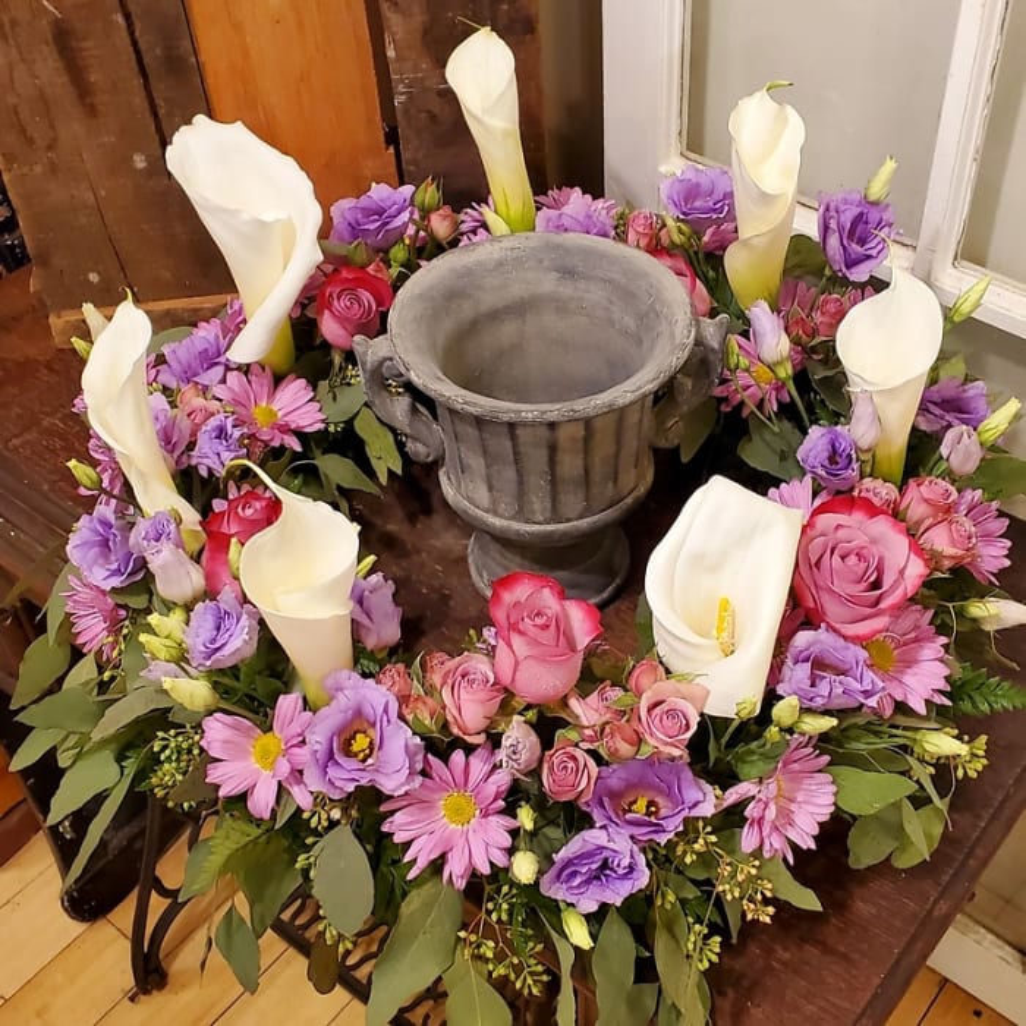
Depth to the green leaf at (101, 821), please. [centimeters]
Roughly 96.7 cm from the viewpoint.
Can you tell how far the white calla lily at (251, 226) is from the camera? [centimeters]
100.1 cm.
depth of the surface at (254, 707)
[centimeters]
The depth is 97.5 cm.
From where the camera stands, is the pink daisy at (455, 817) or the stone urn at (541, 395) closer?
Closer: the pink daisy
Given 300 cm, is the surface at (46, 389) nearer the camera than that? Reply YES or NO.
YES
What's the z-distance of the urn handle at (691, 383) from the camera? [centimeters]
99.7 cm from the camera.
